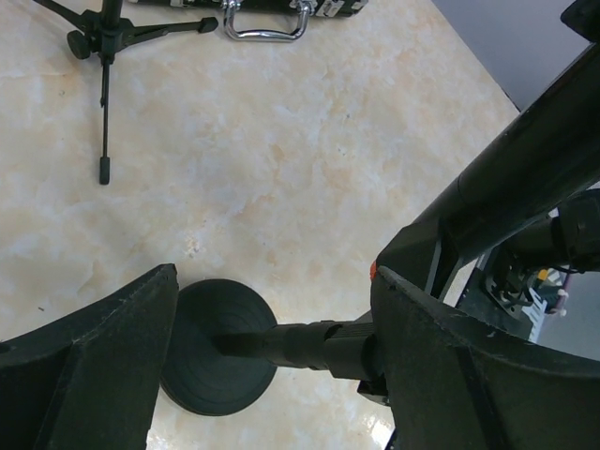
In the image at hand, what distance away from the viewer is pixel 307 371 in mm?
376

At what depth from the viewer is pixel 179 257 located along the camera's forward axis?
0.342m

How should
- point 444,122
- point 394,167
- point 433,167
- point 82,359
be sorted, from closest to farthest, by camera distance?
point 82,359 < point 394,167 < point 433,167 < point 444,122

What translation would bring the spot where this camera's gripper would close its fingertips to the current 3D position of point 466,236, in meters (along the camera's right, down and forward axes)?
(0.083, -0.014, 0.032)

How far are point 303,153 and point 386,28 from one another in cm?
26.5

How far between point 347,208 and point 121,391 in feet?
1.221

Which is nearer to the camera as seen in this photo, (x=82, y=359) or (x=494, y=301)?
(x=82, y=359)

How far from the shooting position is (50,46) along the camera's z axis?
0.330 meters

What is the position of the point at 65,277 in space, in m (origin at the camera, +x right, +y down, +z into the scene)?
(-0.178, 0.040, 0.292)

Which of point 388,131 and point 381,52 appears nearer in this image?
point 388,131

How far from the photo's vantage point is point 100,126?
336 mm

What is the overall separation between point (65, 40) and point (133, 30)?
0.206ft

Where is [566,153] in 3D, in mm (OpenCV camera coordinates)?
(87, -23, 138)

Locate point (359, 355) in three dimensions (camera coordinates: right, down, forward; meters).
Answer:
(0.021, 0.046, 0.145)

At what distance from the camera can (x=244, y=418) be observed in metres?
0.335

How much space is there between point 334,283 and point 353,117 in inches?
8.10

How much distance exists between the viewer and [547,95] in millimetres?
142

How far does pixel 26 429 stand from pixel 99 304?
0.046 m

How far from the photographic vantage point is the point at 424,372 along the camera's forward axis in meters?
0.098

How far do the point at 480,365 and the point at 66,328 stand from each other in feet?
0.273

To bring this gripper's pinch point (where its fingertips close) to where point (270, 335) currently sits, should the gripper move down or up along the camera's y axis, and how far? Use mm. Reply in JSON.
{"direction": "down", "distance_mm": 46}

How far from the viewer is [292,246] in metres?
0.402

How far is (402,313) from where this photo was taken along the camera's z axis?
0.113 metres

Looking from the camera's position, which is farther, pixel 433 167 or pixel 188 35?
pixel 433 167

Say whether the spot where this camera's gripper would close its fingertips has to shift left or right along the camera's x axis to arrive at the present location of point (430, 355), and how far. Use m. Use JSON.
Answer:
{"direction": "right", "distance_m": 0.041}

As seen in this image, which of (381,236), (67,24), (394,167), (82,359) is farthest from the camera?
(394,167)

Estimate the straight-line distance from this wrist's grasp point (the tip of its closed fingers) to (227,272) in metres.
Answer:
0.220
